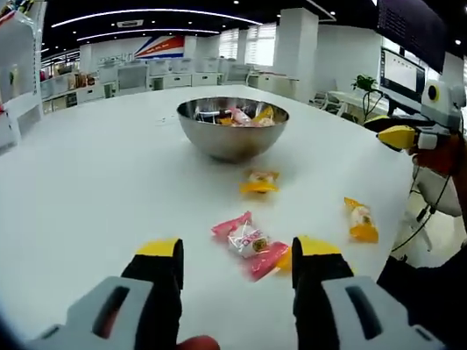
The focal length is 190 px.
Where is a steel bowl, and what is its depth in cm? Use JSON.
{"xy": [232, 137], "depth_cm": 25.0}
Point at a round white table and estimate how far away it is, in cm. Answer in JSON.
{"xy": [83, 192], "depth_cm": 20.9}
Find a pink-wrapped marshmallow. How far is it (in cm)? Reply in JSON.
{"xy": [245, 243], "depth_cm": 16.5}
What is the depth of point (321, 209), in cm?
23.4
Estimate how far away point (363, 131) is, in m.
0.608
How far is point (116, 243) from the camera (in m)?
0.154
